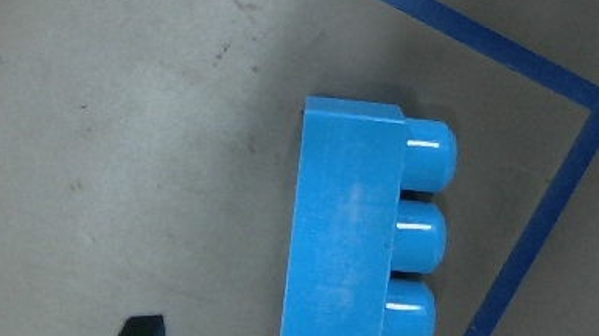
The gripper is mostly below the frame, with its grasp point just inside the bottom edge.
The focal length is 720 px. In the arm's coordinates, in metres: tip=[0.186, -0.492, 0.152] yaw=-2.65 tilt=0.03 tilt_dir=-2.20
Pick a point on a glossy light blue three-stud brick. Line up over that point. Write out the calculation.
Glossy light blue three-stud brick: at (357, 237)
Going straight down, the gripper lands at: (364, 199)
Offset right in the image: about -0.003 m
Offset up in the image: about -0.013 m
Image right, in the arm's axes = (cos(yaw), sin(yaw)) = (cos(-2.65), sin(-2.65)) = (-0.882, -0.472)
Image up, in the arm's axes = (-sin(yaw), cos(yaw)) = (0.472, -0.882)
Move = offset right * image right + offset up * image up = -0.003 * (-0.882, -0.472) + (-0.013) * (0.472, -0.882) = (-0.003, 0.013) m
Target = tip + move = (0.186, -0.492) + (-0.003, 0.013) = (0.183, -0.479) m
Distance to move = sqrt((-0.003)^2 + 0.013^2) = 0.013 m
Lined up already (within 0.02 m)? 0.013 < 0.02, so yes
